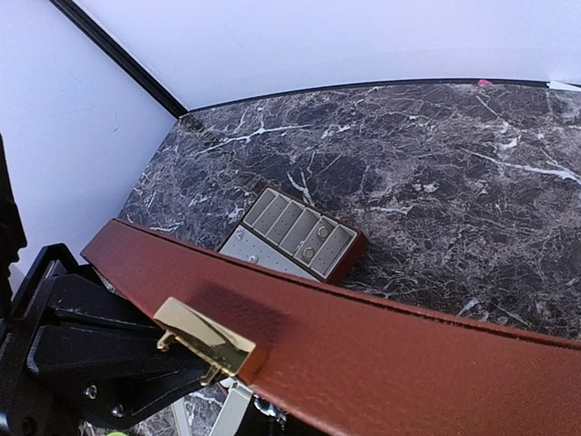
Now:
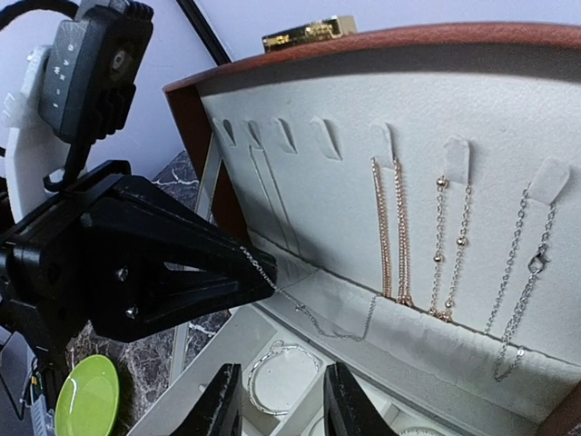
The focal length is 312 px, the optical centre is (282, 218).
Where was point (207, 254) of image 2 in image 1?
moved
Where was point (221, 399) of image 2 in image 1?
on the gripper
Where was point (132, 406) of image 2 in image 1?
out of view
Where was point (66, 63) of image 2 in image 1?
out of view
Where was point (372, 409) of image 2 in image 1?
on the gripper
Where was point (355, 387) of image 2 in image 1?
on the gripper
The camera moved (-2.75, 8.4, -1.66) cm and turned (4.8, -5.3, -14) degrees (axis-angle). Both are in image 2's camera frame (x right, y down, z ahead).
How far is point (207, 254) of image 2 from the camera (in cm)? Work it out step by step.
Same point in image 1: it moved, so can't triangulate
Depth by eye ≈ 11.4 cm
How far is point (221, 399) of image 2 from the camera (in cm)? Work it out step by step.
Same point in image 1: it moves with the camera, so can't triangulate
Depth by eye ≈ 7.0 cm
